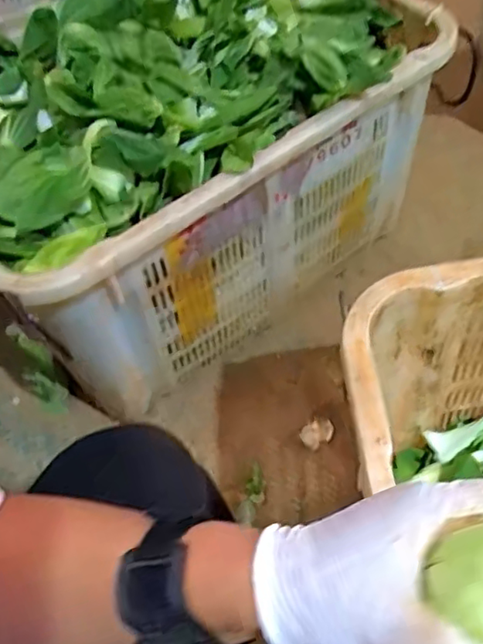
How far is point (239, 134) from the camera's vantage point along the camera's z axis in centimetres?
67.4

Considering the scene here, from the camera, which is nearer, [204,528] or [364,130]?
[204,528]

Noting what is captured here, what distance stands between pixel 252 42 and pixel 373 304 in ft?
1.31

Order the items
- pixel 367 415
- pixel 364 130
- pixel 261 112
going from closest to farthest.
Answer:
pixel 367 415
pixel 261 112
pixel 364 130

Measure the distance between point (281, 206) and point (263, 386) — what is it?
0.28m

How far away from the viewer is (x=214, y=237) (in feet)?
2.40

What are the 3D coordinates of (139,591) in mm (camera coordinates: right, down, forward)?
(-46, 123, 267)

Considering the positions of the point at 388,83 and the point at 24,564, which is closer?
the point at 24,564

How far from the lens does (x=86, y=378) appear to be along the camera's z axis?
31.22 inches

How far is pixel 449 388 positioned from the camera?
27.18 inches

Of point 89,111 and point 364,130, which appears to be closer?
point 89,111

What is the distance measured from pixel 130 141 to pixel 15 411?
1.602 ft

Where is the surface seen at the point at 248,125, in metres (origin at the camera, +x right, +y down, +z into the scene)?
(0.009, -0.210, 0.672)

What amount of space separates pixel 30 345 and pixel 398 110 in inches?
26.08

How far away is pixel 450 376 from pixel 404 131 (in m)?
0.38

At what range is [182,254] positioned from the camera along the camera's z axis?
69.9 cm

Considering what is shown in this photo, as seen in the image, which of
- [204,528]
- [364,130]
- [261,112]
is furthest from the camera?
[364,130]

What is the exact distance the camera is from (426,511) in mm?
233

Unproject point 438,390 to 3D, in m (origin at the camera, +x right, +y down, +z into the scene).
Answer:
(0.230, 0.082, 0.688)

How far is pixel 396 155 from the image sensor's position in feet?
2.93

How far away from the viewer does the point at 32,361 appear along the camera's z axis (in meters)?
0.97

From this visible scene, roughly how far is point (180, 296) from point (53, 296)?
0.18 metres

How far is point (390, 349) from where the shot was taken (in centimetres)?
62.5
